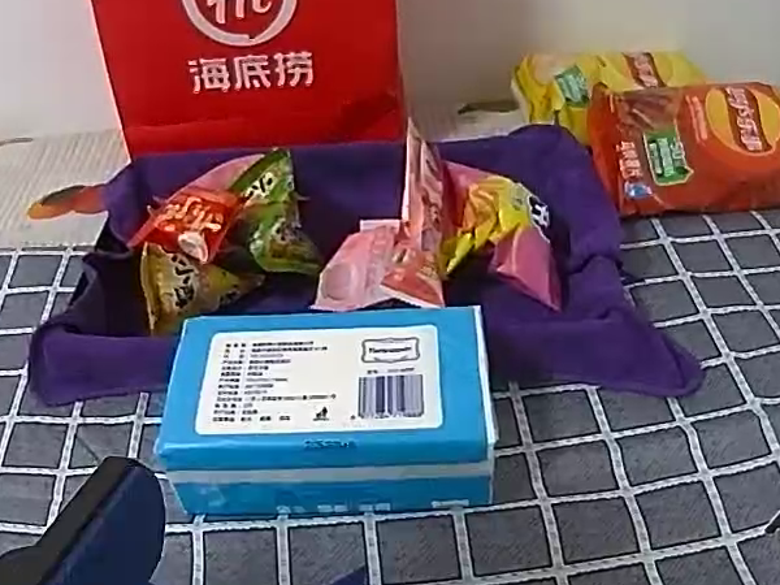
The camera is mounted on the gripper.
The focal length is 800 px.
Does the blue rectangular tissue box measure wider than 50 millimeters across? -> yes
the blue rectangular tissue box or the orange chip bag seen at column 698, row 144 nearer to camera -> the blue rectangular tissue box
